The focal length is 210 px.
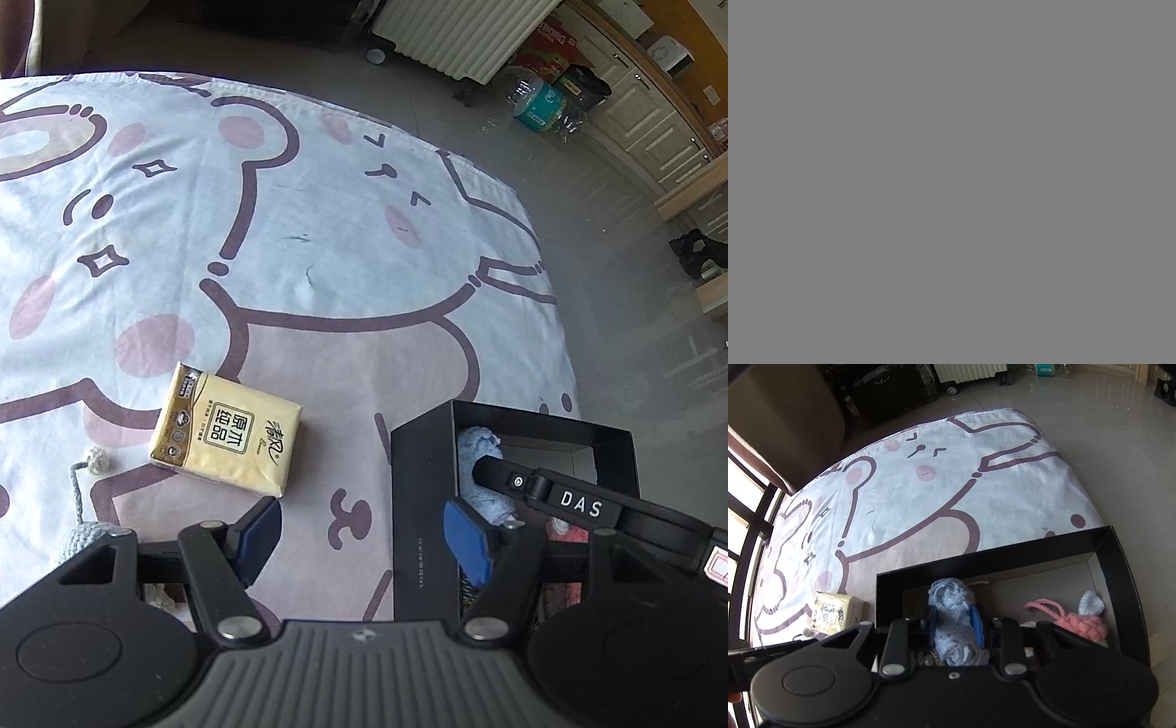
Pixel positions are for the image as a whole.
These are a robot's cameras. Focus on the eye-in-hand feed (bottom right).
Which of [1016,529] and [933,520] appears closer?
[1016,529]

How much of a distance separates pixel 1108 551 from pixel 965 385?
113.9 cm

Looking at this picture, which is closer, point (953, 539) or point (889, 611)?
point (889, 611)

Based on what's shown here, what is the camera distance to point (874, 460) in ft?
1.208

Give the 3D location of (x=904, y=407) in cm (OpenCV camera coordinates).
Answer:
(-25.0, -73.5, 80.3)

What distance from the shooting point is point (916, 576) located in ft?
0.566

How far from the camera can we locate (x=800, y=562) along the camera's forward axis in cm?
31.5

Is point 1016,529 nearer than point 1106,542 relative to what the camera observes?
No

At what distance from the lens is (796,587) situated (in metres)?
0.292

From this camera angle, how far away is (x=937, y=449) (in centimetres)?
32.7

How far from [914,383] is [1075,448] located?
0.766m

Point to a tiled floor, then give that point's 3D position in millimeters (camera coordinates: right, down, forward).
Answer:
[1106,434], at (517, -426, 479)

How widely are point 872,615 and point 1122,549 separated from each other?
0.855 ft

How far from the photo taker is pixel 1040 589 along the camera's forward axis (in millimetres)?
189

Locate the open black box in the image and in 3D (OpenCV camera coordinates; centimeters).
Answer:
(980, 560), at (1.9, 0.2, 16.2)

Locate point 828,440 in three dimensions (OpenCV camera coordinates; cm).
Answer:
(-59.2, -55.0, 71.7)

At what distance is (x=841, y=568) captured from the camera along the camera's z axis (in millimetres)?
272

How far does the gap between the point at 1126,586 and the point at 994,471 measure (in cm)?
22.3

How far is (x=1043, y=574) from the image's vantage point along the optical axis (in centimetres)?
19.4
